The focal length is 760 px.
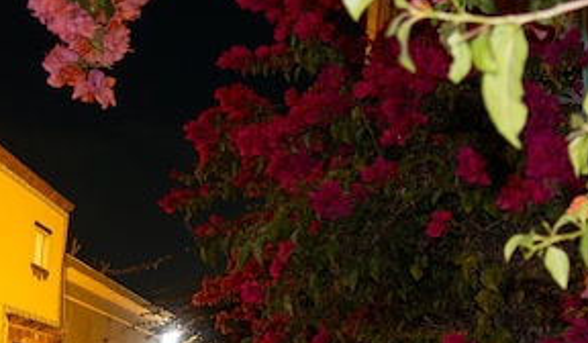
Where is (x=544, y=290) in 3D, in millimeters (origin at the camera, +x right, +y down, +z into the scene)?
(1197, 568, 3512)

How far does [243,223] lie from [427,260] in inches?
54.6

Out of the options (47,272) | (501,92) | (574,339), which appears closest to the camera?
(501,92)

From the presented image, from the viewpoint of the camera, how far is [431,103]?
12.5ft

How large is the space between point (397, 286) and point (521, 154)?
1297 mm

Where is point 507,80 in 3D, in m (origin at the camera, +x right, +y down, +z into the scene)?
(0.28, -0.12, 0.99)

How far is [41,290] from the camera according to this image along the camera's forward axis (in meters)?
17.0

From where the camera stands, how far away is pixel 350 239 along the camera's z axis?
378 cm

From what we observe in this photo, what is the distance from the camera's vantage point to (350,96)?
13.4 feet

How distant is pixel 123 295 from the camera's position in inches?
885

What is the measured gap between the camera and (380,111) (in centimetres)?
377

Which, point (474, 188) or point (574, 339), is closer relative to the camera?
point (574, 339)

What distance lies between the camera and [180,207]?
5106 mm

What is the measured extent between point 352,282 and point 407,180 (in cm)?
56

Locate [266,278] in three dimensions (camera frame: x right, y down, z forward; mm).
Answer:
(-166, 667, 4694)

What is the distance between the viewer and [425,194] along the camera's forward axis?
3.64 meters

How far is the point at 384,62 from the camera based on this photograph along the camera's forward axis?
3.61m

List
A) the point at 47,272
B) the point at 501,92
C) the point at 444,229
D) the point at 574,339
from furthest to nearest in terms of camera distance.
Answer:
the point at 47,272 → the point at 444,229 → the point at 574,339 → the point at 501,92

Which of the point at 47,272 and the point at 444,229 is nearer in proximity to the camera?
the point at 444,229

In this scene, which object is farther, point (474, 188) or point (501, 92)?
point (474, 188)

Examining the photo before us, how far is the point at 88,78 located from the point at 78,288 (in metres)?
17.3

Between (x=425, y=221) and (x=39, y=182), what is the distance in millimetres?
14438

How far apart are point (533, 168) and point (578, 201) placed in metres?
1.62
